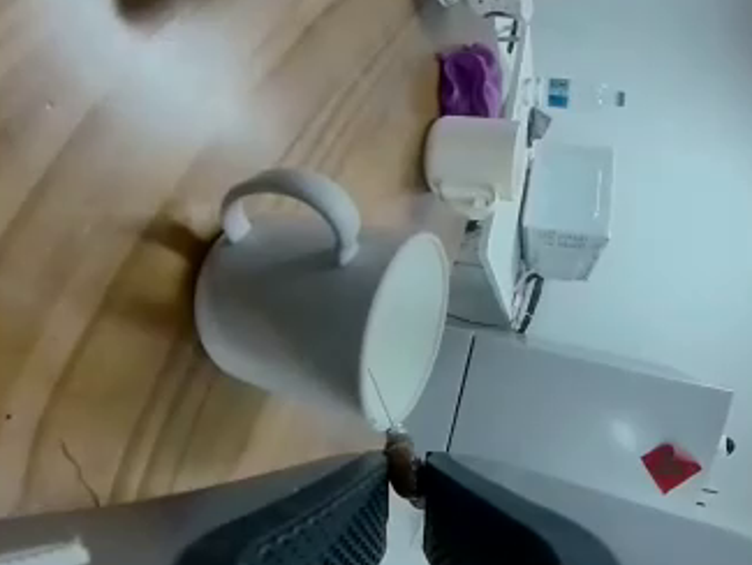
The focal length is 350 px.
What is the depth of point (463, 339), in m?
1.09
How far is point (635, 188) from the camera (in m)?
1.46
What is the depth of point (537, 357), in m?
1.00
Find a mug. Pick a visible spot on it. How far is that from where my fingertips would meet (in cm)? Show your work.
Where the fingertips would meet: at (390, 460), depth ≈ 10.7 cm
Mug: at (473, 156), depth ≈ 31.5 cm
Ahead = object depth − fingertip depth = 31.5 − 10.7 = 20.8 cm
Right of the fingertips ≈ 6.4 cm
Down from the fingertips ≈ -18.5 cm
Straight-line distance = √(ahead² + right² + down²) = √(20.8² + 6.4² + (-18.5)²) = 28.6 cm
